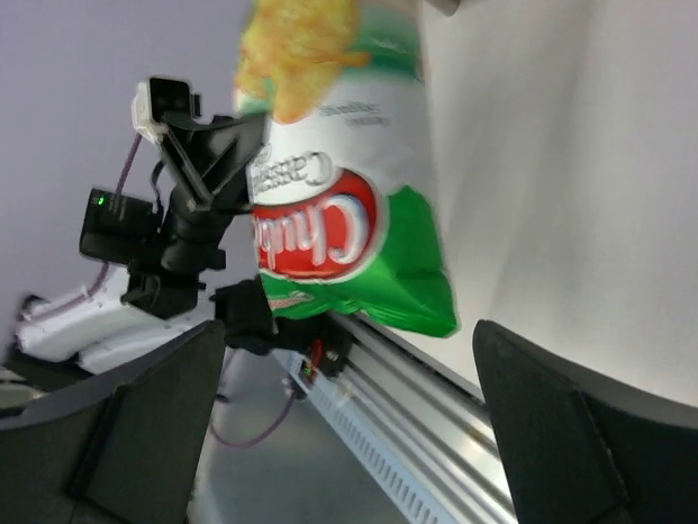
<question>Tell me the distance from the viewpoint to the point at (314,318). Answer in cm. Reply in plain English.</question>
<answer>Somewhere near 62.5 centimetres.</answer>
<question>Tell me the distance from the viewpoint to the point at (51,291). Answer in cm. Reply in plain English.</question>
<answer>Somewhere near 75.2 centimetres.</answer>
<question>Tell me the distance from the viewpoint to the point at (558,511). Answer in cm. Reply in plain English.</question>
<answer>Somewhere near 8.7 centimetres.</answer>
<question>Tell me the distance from the viewpoint to the point at (400,436). Answer in cm. Reply in plain English.</question>
<answer>Somewhere near 45.5 centimetres.</answer>
